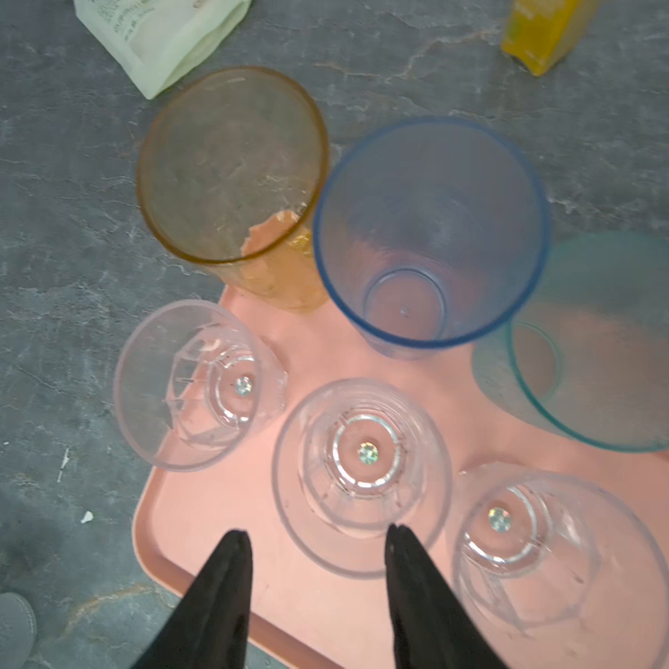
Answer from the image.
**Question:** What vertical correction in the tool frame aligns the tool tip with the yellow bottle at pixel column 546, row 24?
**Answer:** 15cm up.

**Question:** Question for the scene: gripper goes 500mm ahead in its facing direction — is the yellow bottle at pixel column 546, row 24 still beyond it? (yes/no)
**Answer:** No.

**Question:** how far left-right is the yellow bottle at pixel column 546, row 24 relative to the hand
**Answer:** 16cm to the right.

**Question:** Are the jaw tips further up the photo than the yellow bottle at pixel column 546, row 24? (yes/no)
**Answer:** No.

